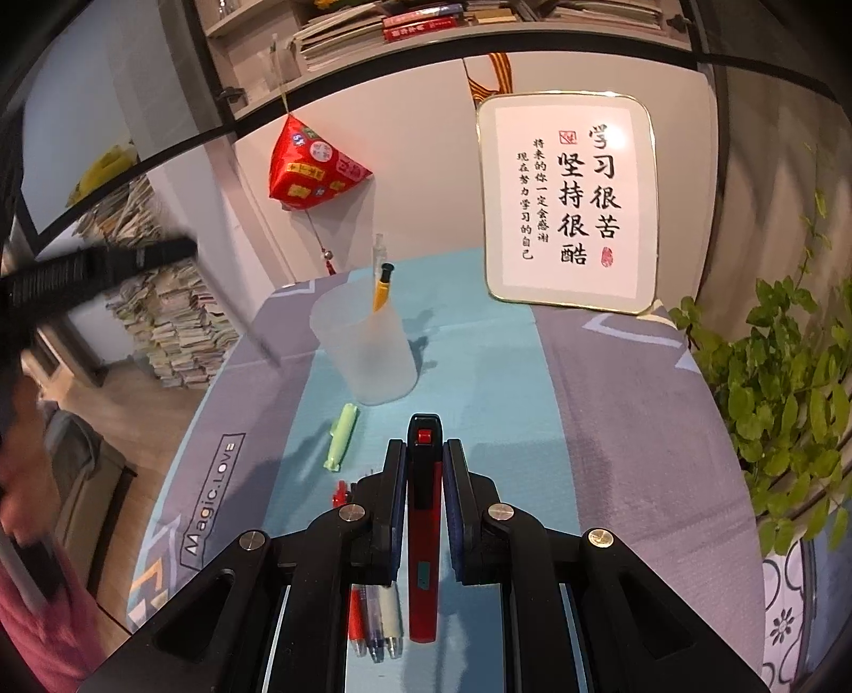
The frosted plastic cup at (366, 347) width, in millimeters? 67
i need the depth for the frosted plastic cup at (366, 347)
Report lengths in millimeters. 254
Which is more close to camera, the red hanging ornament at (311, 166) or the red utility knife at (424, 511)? red utility knife
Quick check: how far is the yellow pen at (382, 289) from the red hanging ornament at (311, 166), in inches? 16.0
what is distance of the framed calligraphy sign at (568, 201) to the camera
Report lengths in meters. 0.284
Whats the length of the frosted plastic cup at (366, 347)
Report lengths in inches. 4.6
